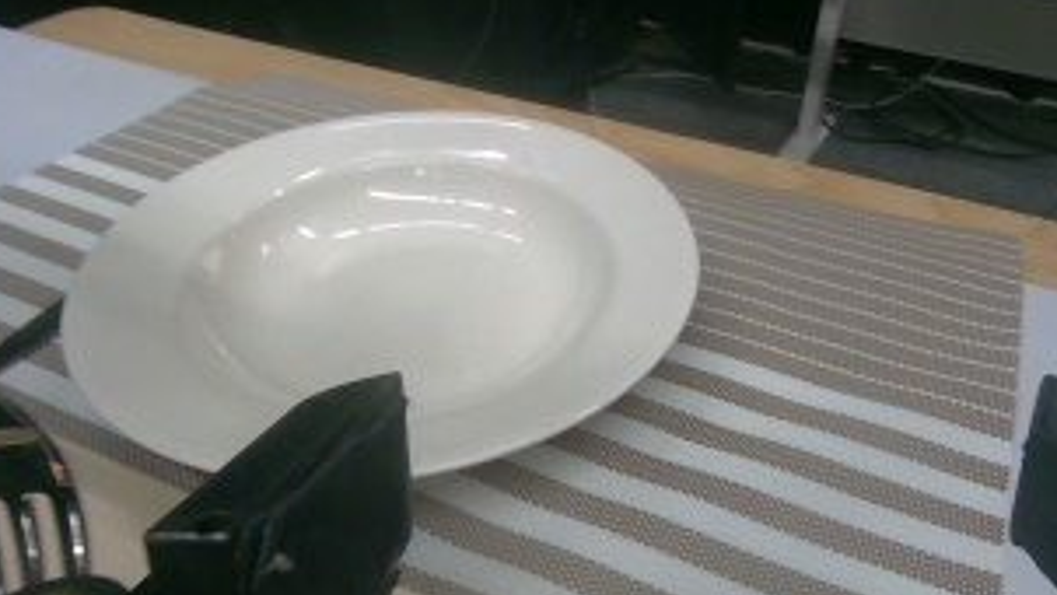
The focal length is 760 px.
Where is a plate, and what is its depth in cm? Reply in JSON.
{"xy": [383, 274], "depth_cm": 30.3}
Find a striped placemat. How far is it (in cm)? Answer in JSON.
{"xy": [806, 484], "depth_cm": 24.5}
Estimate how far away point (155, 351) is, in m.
0.24
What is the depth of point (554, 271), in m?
0.30
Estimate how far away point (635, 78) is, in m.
1.96
